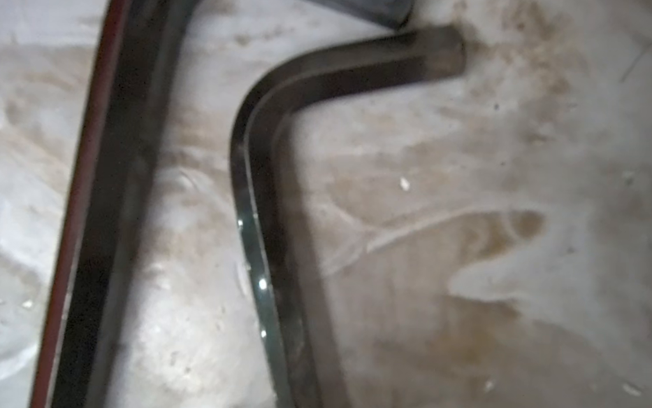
Distance, the surface at (439, 239) to the surface at (331, 92)?
3.2 centimeters.
I want to know how far the surface at (490, 322) is from the camera.
8.8 centimeters.
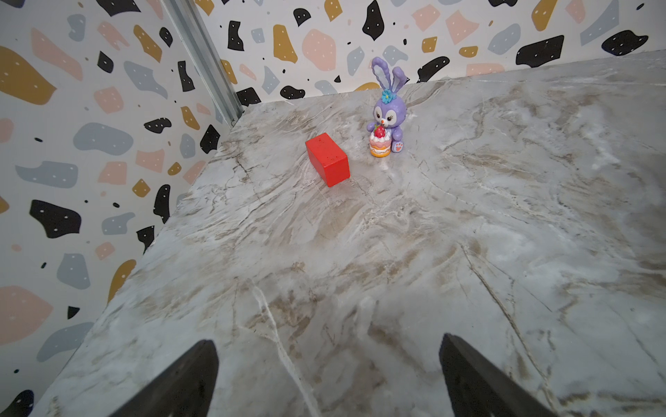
Distance, the surface at (247, 46) to the surface at (328, 40)?
13.7 centimeters.
I want to know how far the surface at (58, 123) is from the camera.
23.8 centimeters.
